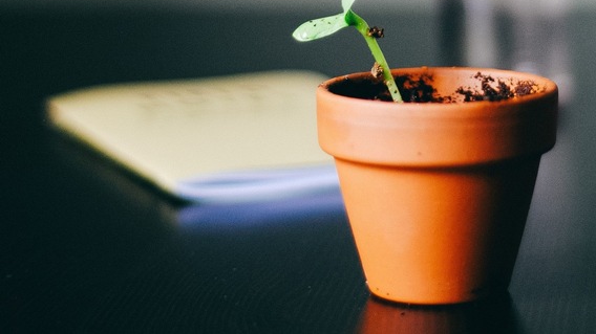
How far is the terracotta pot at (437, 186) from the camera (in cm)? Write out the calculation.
Endpoints: (316, 134), (556, 134)
Actual size ~ 6.7 cm
Size in the image = 556 - 316 = 240 px
Focal length ~ 1660 px
Depth = focal length * actual size / size in the image = 1660 * 6.7 / 240 = 46.3 cm
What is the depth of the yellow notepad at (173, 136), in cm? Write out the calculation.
Endpoints: (45, 102), (325, 78)
Actual size ~ 11.4 cm
Size in the image = sqrt((325 - 45)**2 + (102 - 78)**2) = 281 px
Depth = focal length * actual size / size in the image = 1660 * 11.4 / 281 = 67.3 cm
